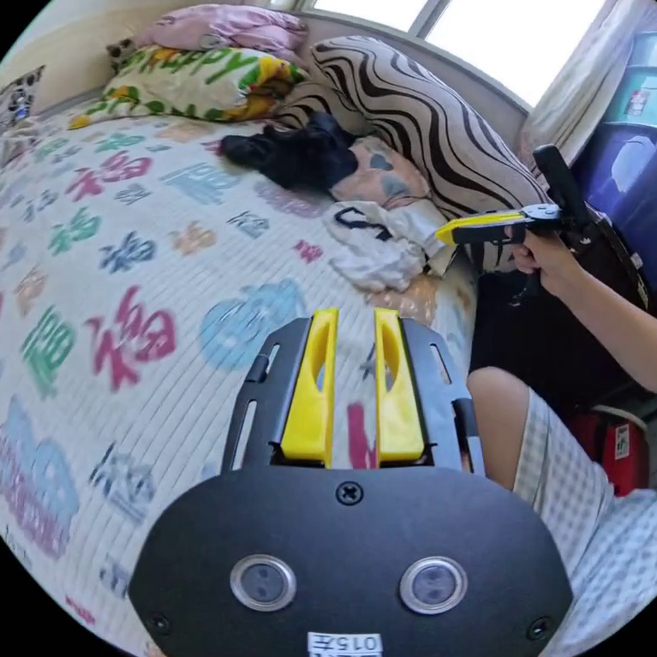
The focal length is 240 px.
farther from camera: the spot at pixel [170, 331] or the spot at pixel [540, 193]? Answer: the spot at pixel [540, 193]
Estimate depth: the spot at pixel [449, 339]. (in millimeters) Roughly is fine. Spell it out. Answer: four hundred thirty-two millimetres
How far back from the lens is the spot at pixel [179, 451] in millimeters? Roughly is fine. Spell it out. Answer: two hundred nineteen millimetres
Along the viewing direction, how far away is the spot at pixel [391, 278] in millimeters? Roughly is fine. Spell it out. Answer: four hundred thirty-seven millimetres
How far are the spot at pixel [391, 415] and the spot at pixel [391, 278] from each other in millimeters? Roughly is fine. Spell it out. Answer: three hundred ninety-eight millimetres
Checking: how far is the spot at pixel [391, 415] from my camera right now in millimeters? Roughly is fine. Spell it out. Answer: seventy-two millimetres
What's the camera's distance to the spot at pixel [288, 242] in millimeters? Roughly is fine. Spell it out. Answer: four hundred twenty-five millimetres
